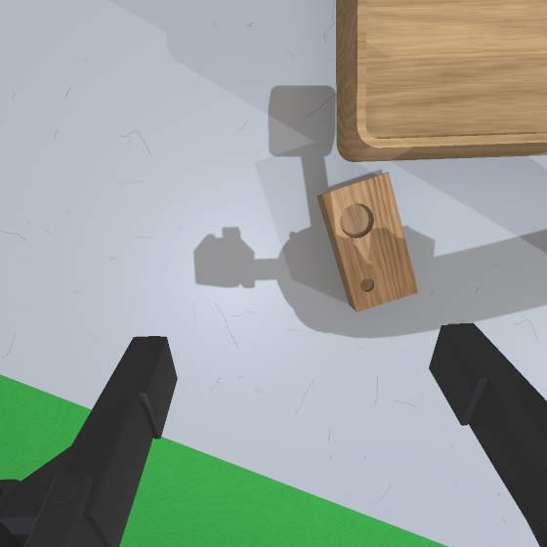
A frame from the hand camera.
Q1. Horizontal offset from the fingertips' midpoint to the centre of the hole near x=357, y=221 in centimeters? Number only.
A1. 6.5

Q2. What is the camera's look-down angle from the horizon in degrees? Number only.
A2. 80

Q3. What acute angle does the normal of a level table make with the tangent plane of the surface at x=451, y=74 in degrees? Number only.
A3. 90

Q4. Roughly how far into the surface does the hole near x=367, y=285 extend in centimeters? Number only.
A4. 0.5

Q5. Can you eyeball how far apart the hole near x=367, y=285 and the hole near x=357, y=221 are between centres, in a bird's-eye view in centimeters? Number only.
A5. 4.5

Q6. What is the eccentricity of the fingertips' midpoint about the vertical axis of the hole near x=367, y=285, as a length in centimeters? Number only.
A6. 6.0

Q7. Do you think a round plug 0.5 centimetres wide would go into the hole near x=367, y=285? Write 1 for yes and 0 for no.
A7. 1

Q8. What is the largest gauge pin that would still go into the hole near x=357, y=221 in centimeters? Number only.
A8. 2.3

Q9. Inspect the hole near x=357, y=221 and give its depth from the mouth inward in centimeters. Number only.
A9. 1.1

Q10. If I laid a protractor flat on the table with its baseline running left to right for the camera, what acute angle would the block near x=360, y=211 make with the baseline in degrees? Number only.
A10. 72

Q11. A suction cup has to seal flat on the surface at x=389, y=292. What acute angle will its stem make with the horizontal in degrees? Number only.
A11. 90

